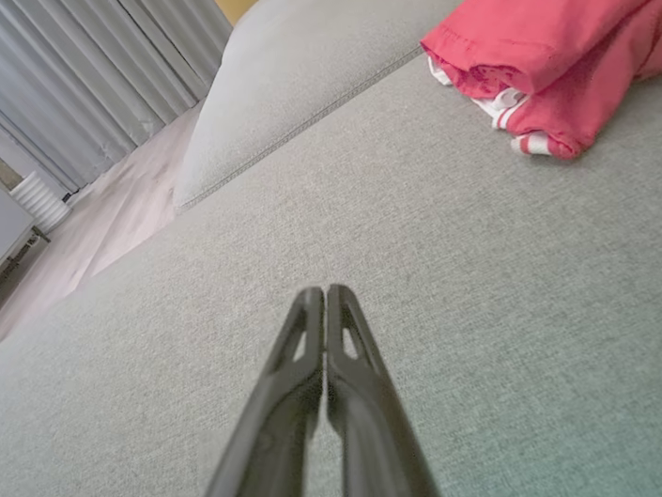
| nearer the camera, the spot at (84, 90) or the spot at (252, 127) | The spot at (252, 127). |
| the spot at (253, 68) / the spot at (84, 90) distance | 321.6 cm. |
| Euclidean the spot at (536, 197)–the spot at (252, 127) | 53.4 cm. |
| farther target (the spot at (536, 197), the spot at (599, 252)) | The spot at (536, 197). |
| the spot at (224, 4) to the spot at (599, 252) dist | 289.4 cm. |
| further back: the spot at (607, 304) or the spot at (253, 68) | The spot at (253, 68). |
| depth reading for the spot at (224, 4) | 262.1 cm. |
